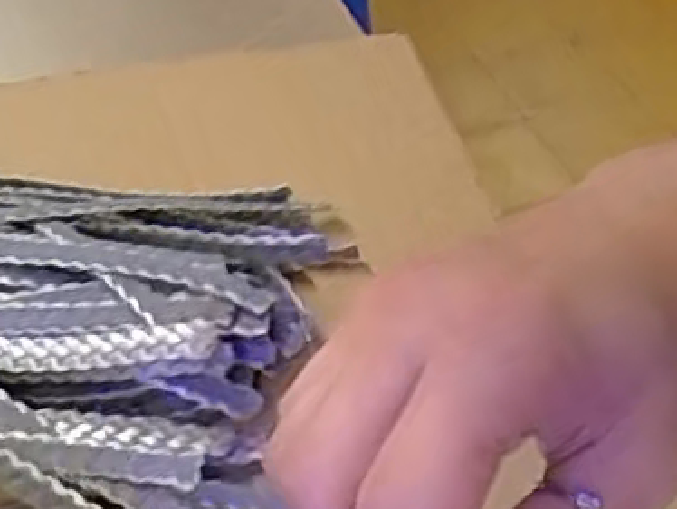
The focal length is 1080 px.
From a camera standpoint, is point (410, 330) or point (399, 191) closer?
point (410, 330)

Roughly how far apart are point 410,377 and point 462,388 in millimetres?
13

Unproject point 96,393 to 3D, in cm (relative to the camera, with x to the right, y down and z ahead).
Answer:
(-9.3, 5.4, 41.4)

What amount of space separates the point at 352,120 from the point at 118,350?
0.213 m

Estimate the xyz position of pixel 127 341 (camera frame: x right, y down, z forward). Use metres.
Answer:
(-0.077, 0.032, 0.392)

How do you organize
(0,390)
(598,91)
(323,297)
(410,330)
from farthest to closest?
(598,91), (323,297), (0,390), (410,330)

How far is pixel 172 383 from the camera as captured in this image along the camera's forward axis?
40.8cm

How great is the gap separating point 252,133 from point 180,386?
0.191 m

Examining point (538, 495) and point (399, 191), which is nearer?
point (538, 495)

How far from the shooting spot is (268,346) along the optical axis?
16.62 inches

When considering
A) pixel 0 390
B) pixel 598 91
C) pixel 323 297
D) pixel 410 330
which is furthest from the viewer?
pixel 598 91

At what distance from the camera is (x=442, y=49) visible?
1.853 metres

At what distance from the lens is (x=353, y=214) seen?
50.8 cm

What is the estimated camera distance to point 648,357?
0.723ft

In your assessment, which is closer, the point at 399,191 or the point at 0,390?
the point at 0,390

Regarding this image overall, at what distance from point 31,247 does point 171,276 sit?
0.058 metres

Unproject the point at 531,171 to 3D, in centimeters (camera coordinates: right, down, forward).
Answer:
(28.0, -12.4, 163.5)

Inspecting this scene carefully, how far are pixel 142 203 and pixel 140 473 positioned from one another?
5.21 inches

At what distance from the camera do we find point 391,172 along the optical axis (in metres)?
0.531

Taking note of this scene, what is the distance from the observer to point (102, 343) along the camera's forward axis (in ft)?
1.298

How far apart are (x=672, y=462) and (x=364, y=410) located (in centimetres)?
6.5

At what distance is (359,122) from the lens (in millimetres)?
558

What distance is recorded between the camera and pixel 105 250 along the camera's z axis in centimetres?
41.5
